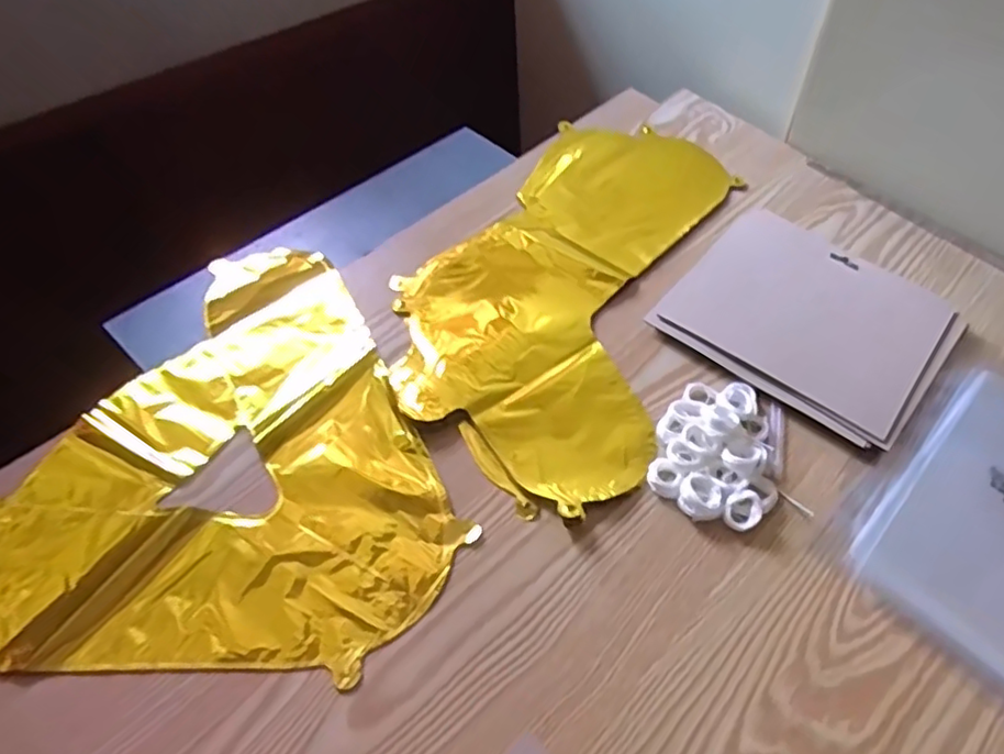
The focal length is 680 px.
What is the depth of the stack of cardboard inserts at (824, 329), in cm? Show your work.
Edges: (704, 255), (930, 384)
True size ≈ 21.4 cm
Apparent size = √((930 − 704)² + (384 − 255)²) = 260 px
Distance from the camera = focal length × true size / apparent size = 680 × 21.4 / 260 = 56.0 cm
